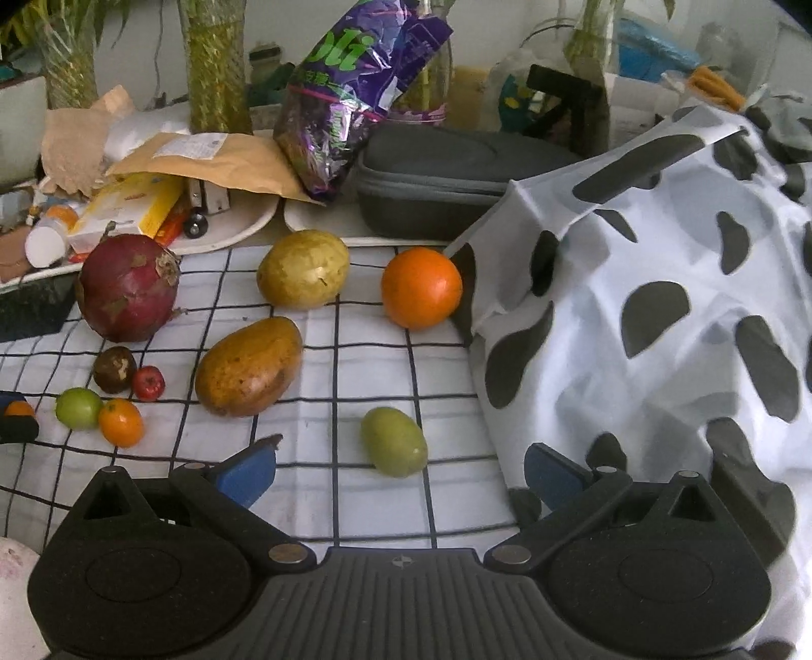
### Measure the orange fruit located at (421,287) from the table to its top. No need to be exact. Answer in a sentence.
The orange fruit located at (421,287) stands 2 in high.

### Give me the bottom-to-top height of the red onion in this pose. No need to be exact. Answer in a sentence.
As it sits, the red onion is 3 in tall.

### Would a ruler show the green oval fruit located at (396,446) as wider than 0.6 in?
Yep.

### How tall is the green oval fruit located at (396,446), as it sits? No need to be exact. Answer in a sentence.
In this pose, the height of the green oval fruit located at (396,446) is 1 in.

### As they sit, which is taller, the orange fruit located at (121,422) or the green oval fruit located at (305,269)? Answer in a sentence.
The one that's taller is the green oval fruit.

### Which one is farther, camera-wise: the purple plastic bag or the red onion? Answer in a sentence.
Between the purple plastic bag and the red onion, the greater distance from the camera belongs to the purple plastic bag.

